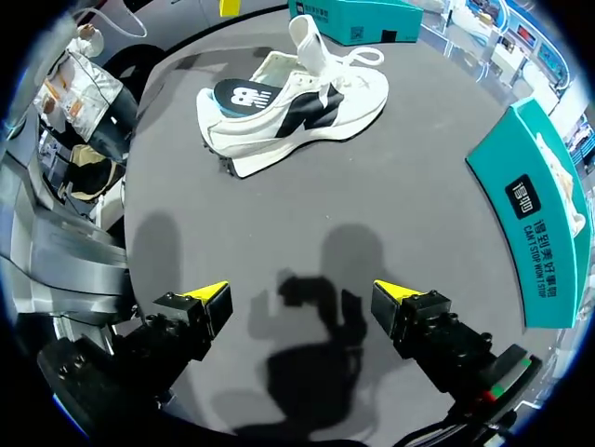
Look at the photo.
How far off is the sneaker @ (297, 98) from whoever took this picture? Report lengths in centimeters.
about 19.0 cm
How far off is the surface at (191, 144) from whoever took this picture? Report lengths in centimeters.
about 30.3 cm
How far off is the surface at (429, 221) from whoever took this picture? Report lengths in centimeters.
about 22.0 cm
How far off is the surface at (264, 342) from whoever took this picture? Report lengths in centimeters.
about 19.8 cm
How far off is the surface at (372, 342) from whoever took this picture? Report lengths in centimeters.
about 18.5 cm
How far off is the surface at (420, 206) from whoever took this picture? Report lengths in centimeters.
about 22.8 cm
